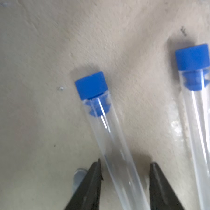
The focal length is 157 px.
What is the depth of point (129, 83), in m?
0.09
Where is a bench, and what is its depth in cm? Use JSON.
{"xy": [7, 69], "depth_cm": 9.3}
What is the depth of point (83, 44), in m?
0.09
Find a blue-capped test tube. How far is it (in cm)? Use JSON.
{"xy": [102, 126], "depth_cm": 9.5}
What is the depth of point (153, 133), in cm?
9.4
